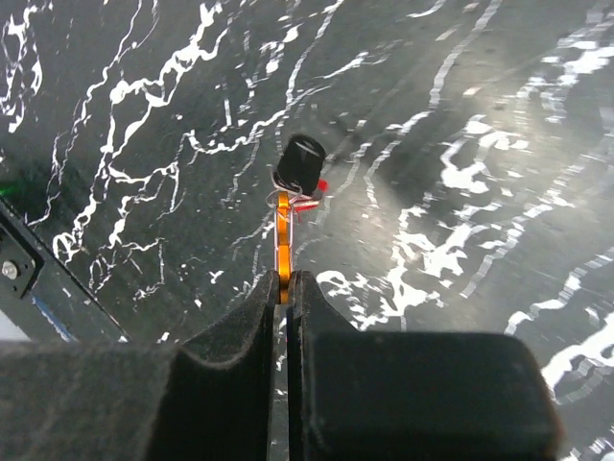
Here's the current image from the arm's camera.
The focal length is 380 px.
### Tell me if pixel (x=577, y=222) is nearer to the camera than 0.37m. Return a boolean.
true

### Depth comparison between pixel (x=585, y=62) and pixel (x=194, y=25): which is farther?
pixel (x=194, y=25)

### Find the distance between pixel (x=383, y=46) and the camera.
0.216m

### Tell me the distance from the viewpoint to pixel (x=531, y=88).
0.197m

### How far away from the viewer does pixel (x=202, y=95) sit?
0.265m

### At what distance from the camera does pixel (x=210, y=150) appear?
0.275m

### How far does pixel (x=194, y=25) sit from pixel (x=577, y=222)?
0.267m

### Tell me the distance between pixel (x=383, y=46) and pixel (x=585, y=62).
0.102m

